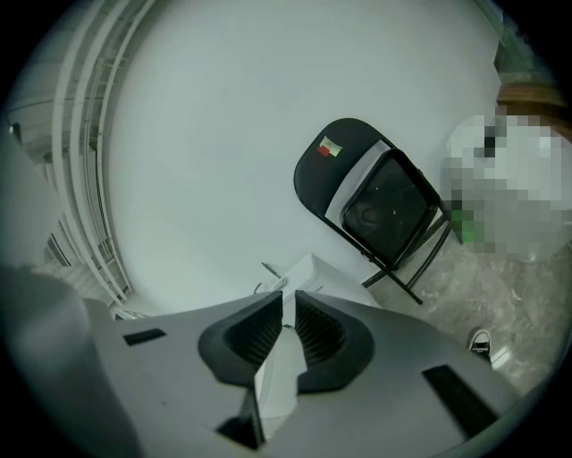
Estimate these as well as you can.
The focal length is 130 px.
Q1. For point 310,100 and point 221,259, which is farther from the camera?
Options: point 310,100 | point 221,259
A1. point 221,259

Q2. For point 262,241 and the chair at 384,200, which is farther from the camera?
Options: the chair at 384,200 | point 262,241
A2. point 262,241

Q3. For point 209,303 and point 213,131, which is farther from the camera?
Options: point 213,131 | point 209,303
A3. point 209,303

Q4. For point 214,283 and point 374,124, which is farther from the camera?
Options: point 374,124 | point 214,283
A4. point 214,283

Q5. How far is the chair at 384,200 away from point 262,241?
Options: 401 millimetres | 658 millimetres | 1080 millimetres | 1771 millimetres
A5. 658 millimetres

